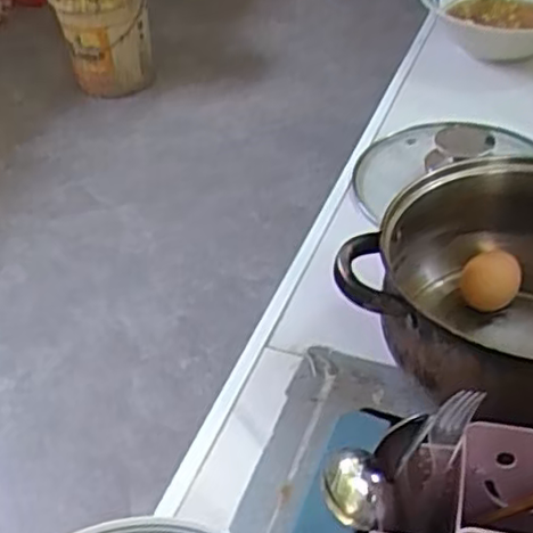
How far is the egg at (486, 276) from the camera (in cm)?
60.8
